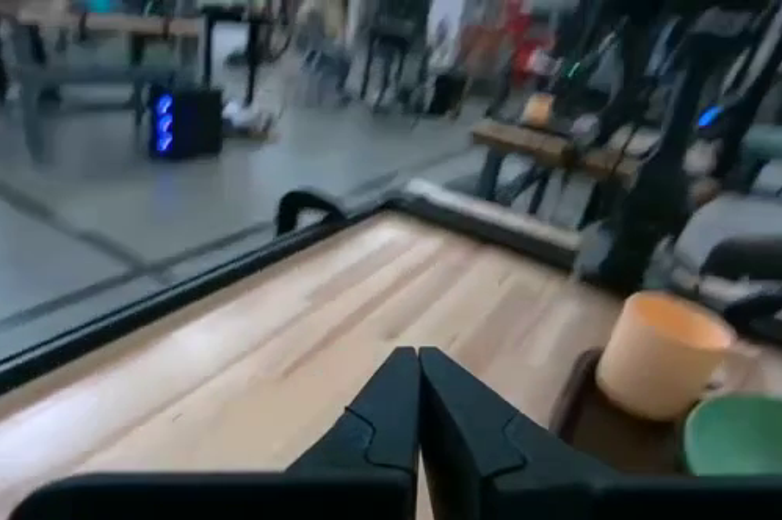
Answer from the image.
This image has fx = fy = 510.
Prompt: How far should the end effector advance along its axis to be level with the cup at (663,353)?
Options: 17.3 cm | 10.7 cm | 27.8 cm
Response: 27.8 cm

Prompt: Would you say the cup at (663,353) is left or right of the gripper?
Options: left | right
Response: right

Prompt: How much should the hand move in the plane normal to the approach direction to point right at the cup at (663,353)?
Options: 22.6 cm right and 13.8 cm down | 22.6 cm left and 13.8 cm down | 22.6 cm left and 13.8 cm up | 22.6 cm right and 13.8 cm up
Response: 22.6 cm right and 13.8 cm down

